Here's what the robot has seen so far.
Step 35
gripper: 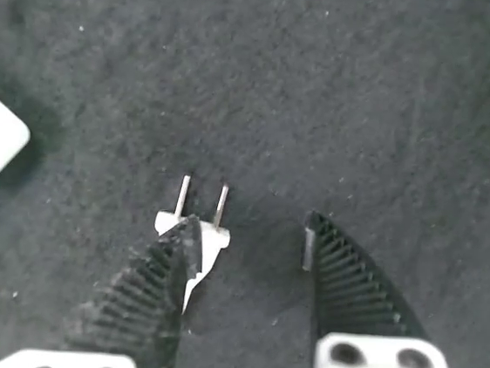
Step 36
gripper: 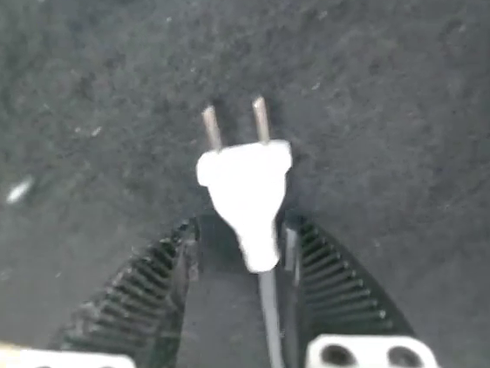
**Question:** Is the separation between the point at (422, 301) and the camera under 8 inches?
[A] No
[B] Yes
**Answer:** B

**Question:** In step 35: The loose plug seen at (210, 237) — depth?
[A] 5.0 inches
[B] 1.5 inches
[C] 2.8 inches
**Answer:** A

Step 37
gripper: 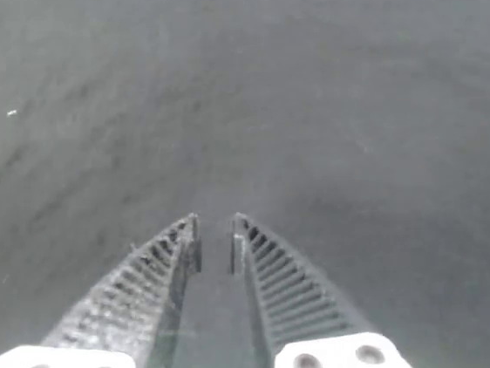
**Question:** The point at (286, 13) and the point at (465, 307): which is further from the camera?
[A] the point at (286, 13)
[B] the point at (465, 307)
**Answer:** A

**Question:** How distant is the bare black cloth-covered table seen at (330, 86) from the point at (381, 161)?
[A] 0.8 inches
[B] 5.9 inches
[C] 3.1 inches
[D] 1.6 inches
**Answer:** D

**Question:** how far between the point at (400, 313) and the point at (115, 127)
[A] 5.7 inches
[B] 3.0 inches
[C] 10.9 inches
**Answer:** A

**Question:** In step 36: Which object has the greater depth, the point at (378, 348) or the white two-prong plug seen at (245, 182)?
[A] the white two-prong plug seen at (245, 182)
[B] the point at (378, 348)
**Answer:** A

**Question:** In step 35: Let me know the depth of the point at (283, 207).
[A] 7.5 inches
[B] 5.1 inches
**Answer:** B

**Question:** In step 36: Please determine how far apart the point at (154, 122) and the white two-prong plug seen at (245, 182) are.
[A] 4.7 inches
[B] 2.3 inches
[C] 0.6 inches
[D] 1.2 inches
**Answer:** D

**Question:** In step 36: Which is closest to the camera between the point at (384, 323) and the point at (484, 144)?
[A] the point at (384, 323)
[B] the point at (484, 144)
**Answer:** A

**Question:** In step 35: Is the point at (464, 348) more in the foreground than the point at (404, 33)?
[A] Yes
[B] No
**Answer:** B

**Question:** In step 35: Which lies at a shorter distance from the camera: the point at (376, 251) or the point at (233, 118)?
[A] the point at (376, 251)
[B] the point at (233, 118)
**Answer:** B

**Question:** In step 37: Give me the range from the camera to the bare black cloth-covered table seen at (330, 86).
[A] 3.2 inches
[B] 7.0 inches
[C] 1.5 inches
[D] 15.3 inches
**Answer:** B

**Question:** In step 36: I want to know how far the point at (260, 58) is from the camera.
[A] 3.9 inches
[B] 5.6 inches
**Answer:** A

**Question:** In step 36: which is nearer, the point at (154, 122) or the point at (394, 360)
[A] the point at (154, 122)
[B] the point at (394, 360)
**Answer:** B

